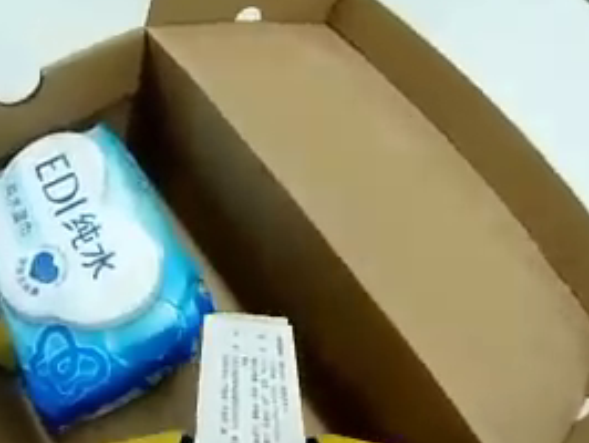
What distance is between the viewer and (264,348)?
123 millimetres

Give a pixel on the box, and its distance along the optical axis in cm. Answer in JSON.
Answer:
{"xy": [424, 246], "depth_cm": 20.4}

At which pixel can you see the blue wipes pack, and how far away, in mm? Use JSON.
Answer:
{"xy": [80, 264], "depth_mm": 186}

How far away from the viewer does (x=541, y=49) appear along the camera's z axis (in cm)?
48.7

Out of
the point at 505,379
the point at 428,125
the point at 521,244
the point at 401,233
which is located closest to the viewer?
the point at 505,379

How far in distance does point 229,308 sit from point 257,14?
0.184 m

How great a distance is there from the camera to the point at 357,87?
0.277 m

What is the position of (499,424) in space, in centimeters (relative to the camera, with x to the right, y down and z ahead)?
(8.2, 7.7, 15.8)

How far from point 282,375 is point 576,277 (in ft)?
0.722

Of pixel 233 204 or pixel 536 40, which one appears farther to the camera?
pixel 536 40

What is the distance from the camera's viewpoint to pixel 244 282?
246 mm

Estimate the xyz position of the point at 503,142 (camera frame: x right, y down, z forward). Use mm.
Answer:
(130, -48, 265)

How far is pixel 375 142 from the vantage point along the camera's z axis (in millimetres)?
243

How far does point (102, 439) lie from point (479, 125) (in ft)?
0.916

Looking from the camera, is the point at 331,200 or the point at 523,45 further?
the point at 523,45

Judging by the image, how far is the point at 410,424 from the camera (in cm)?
17.8

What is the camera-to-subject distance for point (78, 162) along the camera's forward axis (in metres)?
0.213

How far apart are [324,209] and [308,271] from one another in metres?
0.027

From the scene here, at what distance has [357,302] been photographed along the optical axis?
0.178 metres
